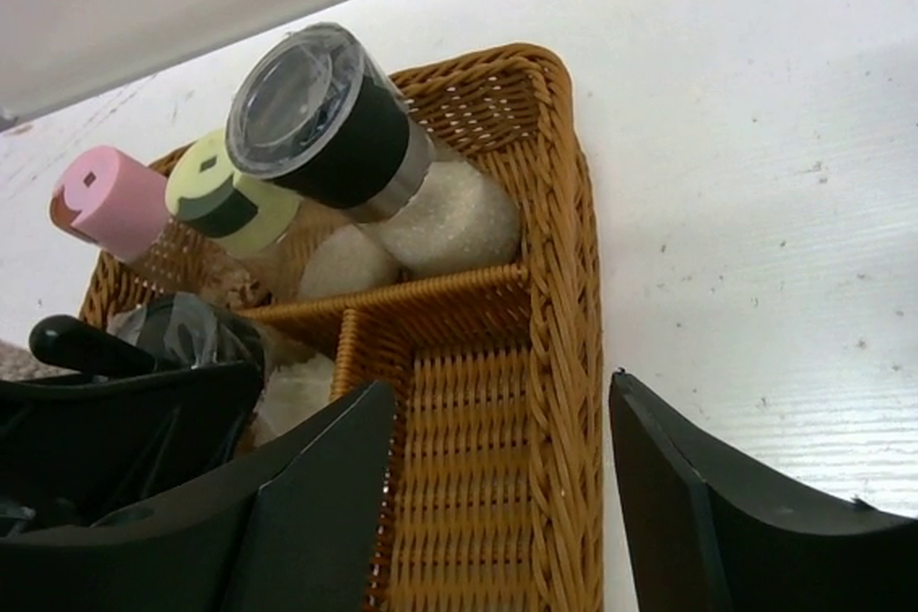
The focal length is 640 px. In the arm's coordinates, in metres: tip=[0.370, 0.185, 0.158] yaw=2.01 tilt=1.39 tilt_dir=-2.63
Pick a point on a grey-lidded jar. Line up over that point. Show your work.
Grey-lidded jar: at (321, 127)
Spot straight below the gripper: (644, 504)
Error right in the picture ≈ -0.061 m
Error up in the picture ≈ 0.101 m
Picture right, in the arm's axes = (cos(yaw), sin(yaw)) = (cos(2.01), sin(2.01)) = (-0.425, 0.905)
Picture up, in the arm's axes = (-sin(yaw), cos(yaw)) = (-0.905, -0.425)
Move = error right × picture right + error up × picture up = -0.061 × (-0.425, 0.905) + 0.101 × (-0.905, -0.425) = (-0.065, -0.098) m
Target = tip + move = (0.370, 0.185) + (-0.065, -0.098) = (0.305, 0.087) m
Distance to move = √((-0.065)² + (-0.098)²) = 0.118 m
Lined up before the move (within 0.02 m)? 0.118 ≥ 0.02, so no
